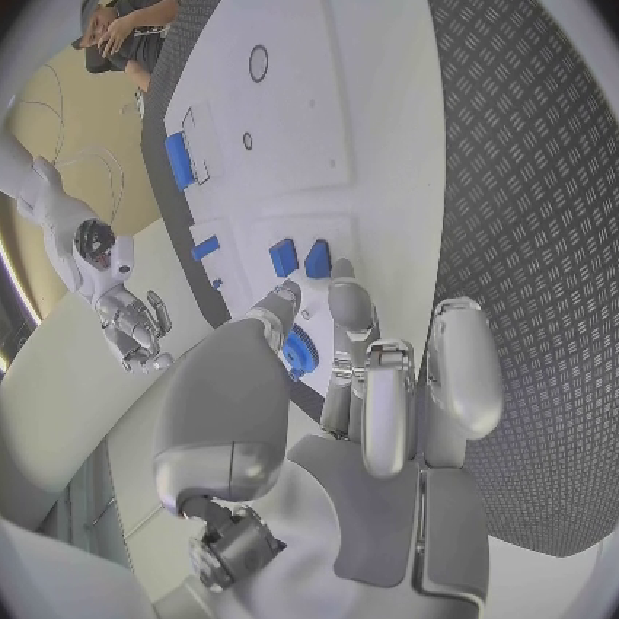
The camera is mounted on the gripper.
pixel (x=359, y=112) compared to pixel (x=326, y=225), nearer	Pixel (x=359, y=112)
pixel (x=418, y=249) distance to camera	96mm
pixel (x=324, y=386) observed depth	247mm
camera depth of pixel (x=345, y=238)	120mm
camera depth of pixel (x=386, y=120)	75mm
pixel (x=251, y=214) camera depth	180mm
true distance pixel (x=386, y=120) to pixel (x=418, y=249)	56mm
